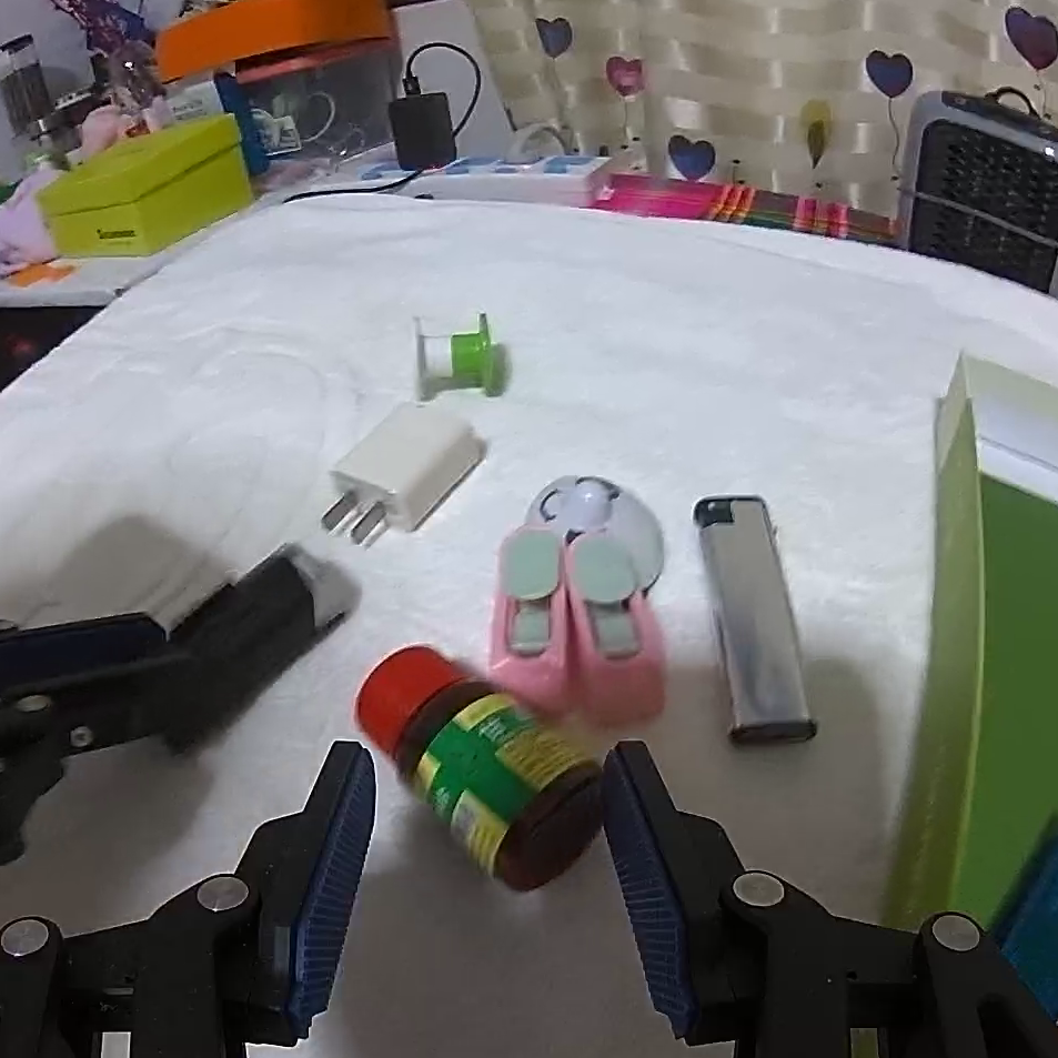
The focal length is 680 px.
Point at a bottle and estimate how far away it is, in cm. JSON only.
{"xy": [507, 784], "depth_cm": 12.3}
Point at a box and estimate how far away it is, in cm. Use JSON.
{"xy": [138, 198], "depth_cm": 51.8}
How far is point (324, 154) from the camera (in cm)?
69.8
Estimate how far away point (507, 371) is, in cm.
27.5
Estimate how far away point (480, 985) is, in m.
0.125
